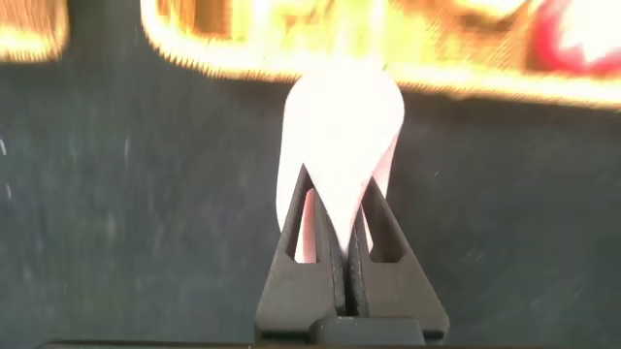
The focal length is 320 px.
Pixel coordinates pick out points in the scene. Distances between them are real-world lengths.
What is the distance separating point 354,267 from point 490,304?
28.6 cm

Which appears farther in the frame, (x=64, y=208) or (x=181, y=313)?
(x=181, y=313)

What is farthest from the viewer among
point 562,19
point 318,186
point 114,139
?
point 114,139

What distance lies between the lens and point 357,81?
0.393 ft

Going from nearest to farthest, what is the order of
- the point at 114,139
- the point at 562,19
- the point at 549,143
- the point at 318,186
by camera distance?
the point at 318,186 < the point at 562,19 < the point at 114,139 < the point at 549,143

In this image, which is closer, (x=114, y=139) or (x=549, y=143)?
(x=114, y=139)

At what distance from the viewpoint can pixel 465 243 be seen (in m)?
0.283

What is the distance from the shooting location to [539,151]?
26.6 centimetres

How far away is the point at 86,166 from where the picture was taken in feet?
0.811

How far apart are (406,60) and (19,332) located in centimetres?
40.4

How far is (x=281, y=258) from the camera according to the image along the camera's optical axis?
8.5cm

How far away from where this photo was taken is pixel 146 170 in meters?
0.249

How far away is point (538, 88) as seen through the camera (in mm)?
187

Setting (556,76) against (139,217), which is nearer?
(556,76)

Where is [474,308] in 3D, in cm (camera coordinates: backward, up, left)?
(-29.9, -12.5, -15.9)

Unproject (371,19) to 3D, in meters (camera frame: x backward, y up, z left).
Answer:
(-0.228, 0.115, -0.046)

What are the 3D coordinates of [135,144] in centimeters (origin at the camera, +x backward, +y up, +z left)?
(-24.5, 2.6, 13.5)

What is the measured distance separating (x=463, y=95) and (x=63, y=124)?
31.4 cm

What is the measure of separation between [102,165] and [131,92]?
2.48 inches

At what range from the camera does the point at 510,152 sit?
0.870ft

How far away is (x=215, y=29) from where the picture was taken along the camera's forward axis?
0.736 ft

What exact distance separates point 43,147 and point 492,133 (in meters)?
0.361

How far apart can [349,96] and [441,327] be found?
0.080 metres
